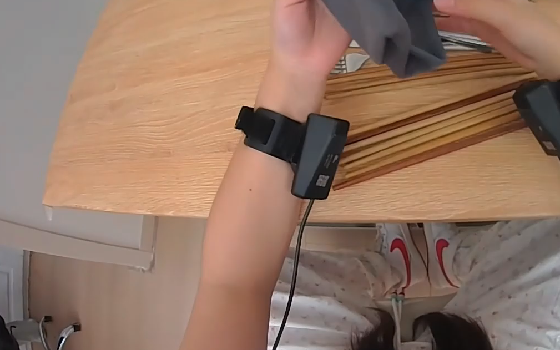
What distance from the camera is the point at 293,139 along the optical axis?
0.28 m

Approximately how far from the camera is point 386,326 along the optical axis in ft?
1.59

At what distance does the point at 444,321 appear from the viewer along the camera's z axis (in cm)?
42.0

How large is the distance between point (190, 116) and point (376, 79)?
9.18 inches

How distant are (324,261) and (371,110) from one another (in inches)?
18.99

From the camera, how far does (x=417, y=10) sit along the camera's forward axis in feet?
0.81

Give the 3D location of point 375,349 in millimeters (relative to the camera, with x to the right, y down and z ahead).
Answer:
(120, 243, 415)

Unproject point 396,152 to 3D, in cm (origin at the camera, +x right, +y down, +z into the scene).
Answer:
(10.7, -2.1, 30.3)

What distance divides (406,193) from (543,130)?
135mm

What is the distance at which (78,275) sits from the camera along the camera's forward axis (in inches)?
63.33

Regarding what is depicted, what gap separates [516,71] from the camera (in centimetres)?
28.3

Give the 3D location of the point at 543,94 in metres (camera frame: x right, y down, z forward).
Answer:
(0.192, -0.063, 0.193)

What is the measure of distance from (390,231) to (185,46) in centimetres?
62.7

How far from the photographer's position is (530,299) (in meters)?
0.36

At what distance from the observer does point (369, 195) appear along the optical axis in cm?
30.5

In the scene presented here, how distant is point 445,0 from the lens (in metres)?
0.20
